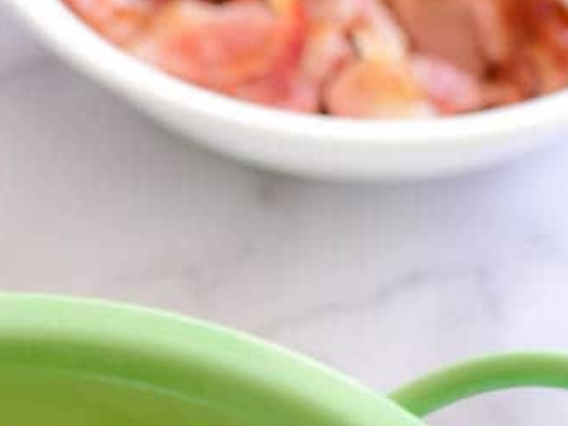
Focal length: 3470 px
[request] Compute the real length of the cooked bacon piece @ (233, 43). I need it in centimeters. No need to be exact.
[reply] about 3 centimetres
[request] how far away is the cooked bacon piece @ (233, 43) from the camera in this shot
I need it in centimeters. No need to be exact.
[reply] about 55 centimetres
